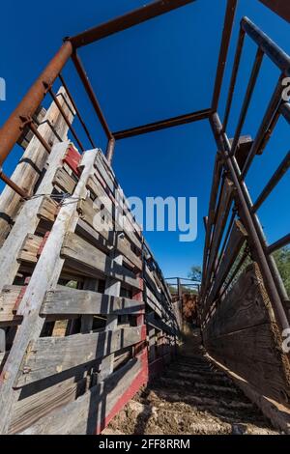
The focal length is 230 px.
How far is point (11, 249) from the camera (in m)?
1.42
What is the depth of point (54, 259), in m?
1.41
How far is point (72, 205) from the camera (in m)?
1.67
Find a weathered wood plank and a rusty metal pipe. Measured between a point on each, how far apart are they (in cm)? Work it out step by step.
Weathered wood plank: at (72, 352), depth ≈ 137.9 cm
Rusty metal pipe: at (247, 98), depth ≈ 178.5 cm
Difference in the image plane ≈ 210.9 cm
Depth difference = 178.5 - 137.9 = 40.6 cm
Straight-line distance = sqrt(difference in the image plane^2 + depth difference^2) = sqrt(210.9^2 + 40.6^2) = 214.8 cm
